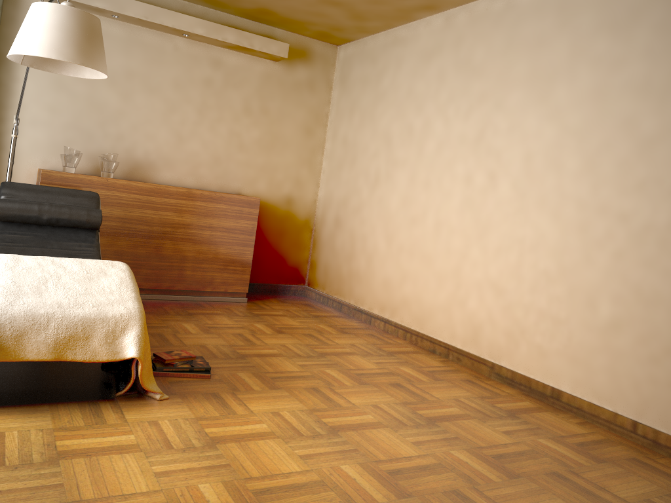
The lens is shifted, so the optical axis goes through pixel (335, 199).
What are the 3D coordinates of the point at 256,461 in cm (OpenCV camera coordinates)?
(-28, 92, 202)

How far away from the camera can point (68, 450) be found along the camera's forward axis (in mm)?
1922

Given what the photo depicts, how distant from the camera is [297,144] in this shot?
555 cm

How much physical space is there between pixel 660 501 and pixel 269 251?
384 cm

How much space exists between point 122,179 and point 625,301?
3.47m

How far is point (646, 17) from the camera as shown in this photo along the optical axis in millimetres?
2948

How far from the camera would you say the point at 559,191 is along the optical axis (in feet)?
10.7

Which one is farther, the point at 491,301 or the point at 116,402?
the point at 491,301

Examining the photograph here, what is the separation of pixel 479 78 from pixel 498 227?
1.05 m

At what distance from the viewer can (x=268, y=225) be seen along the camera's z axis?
544cm

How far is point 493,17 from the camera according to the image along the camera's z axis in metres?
3.90

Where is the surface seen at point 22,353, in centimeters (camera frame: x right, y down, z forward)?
(-118, 58, 218)

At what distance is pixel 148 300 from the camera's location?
4447 mm

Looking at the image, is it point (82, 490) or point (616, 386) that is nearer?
point (82, 490)

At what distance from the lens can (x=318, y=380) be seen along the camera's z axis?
3027mm

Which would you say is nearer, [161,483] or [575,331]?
[161,483]

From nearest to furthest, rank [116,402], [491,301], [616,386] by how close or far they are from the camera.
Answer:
[116,402] → [616,386] → [491,301]

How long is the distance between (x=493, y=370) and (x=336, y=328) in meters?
1.27

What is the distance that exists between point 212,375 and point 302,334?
1207 mm

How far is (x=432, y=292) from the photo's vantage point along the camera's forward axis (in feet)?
13.4

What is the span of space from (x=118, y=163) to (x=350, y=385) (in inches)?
101

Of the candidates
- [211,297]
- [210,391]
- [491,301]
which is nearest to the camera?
[210,391]

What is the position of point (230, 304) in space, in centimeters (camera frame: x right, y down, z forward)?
(-86, 86, 474)
